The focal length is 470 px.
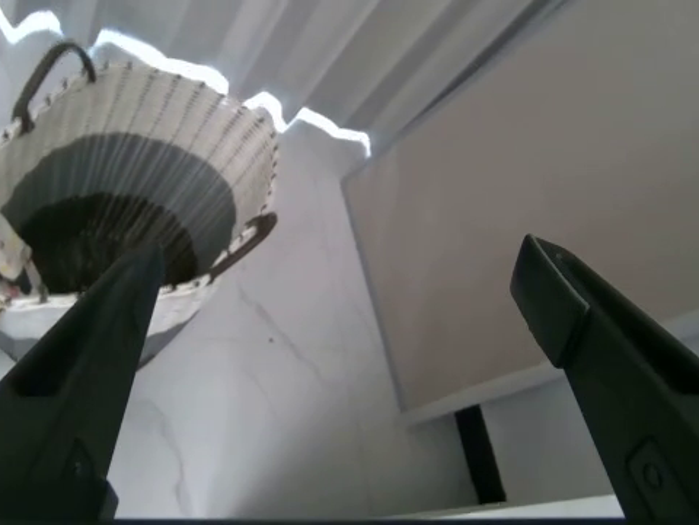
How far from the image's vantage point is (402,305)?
1353 millimetres

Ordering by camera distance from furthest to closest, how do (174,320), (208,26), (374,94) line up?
(374,94) > (208,26) > (174,320)

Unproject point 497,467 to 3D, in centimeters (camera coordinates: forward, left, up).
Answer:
(126.1, -38.2, -53.4)

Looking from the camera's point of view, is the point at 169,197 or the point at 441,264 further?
the point at 441,264

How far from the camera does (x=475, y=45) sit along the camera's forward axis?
4.774ft

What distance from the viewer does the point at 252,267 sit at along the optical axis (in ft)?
3.919

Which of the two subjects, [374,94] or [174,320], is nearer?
[174,320]

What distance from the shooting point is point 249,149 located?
2.739ft

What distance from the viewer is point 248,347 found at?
1.082m

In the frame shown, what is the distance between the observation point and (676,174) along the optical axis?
96.6 cm

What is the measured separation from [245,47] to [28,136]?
900 millimetres

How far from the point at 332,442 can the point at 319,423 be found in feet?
0.179

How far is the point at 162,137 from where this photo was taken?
31.48 inches

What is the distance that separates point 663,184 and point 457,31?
0.756 m

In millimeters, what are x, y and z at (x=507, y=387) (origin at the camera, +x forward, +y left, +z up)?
(1119, -360, -287)

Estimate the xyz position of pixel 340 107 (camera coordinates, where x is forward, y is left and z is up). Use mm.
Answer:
(1592, 36, 523)

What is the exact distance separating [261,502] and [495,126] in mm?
1058

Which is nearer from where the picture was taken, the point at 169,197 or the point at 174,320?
the point at 174,320

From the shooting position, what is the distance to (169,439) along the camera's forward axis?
2.895 ft

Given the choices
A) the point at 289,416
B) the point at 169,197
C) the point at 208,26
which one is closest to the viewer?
the point at 169,197

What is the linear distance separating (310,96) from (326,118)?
12.6 centimetres

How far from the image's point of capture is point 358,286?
141.0 cm

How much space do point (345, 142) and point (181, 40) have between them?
2.083ft
